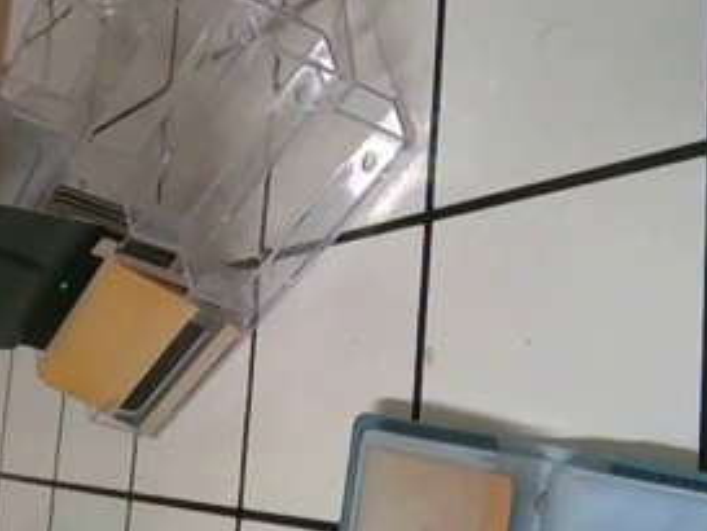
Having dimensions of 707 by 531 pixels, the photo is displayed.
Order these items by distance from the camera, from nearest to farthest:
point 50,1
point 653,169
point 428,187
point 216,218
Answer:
point 653,169
point 428,187
point 216,218
point 50,1

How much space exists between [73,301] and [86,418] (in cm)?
13.0

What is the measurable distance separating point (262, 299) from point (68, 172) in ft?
0.298

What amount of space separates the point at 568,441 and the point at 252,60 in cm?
23.7

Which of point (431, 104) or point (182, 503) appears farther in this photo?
point (182, 503)

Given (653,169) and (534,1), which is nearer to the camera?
(653,169)

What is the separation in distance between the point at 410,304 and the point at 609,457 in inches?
3.69

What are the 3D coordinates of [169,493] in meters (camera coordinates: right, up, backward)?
(-0.080, -0.099, -0.433)

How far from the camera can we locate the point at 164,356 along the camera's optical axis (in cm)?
41.9

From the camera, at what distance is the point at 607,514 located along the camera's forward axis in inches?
9.49

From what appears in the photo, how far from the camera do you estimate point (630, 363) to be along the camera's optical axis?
0.840ft

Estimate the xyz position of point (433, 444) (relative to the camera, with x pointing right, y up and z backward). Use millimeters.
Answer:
(22, -50, -289)

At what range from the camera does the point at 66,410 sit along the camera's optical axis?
548 mm

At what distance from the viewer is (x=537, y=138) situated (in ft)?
0.971

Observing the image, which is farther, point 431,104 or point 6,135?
point 6,135

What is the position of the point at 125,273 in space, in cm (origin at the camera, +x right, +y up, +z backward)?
(-8.9, -0.3, -39.1)

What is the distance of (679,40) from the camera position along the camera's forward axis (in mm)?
263

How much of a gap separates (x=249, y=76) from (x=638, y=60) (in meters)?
0.204

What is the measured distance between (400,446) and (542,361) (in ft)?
0.163

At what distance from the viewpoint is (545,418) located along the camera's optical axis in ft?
0.897

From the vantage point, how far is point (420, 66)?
345 mm

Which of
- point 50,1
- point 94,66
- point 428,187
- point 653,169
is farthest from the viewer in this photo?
point 50,1

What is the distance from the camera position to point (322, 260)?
371 millimetres
